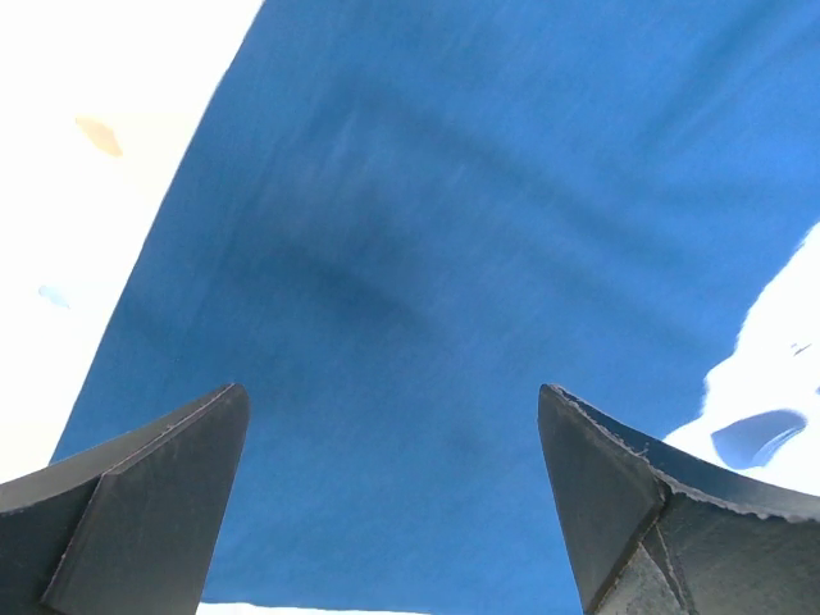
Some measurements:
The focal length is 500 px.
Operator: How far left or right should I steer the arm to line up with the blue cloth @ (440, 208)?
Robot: 1.7 cm right
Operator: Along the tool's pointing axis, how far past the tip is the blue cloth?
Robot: roughly 7.6 cm
